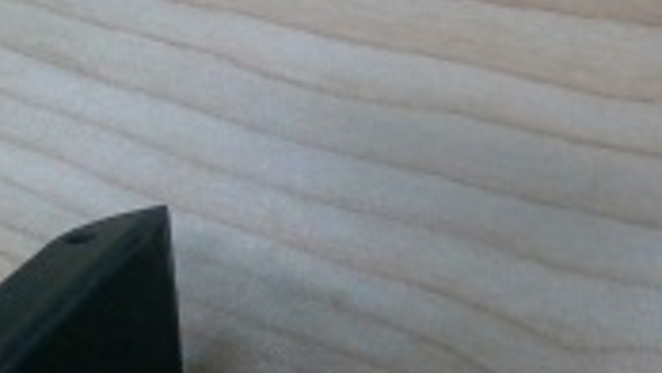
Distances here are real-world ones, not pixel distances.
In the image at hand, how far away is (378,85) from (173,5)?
0.119 feet

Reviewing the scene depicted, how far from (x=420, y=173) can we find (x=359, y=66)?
0.067 feet

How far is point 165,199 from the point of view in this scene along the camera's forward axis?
11.8 centimetres

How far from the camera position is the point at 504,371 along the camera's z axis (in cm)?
10.0

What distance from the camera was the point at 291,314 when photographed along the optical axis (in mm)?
107

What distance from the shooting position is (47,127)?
12.6cm

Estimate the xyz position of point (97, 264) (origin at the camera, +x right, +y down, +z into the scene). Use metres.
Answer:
(-0.021, 0.007, 0.078)

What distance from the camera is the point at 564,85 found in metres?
0.12

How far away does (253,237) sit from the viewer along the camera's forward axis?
0.11 metres

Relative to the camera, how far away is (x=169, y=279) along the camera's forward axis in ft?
0.30

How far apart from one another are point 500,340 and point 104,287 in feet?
0.16

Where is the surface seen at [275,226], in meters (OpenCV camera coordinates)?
(-0.007, 0.005, 0.114)

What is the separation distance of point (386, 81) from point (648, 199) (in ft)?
0.14

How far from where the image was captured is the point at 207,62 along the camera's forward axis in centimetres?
12.9

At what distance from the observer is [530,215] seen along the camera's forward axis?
0.11 m

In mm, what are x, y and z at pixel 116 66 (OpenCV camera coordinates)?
(-32, -18, 130)
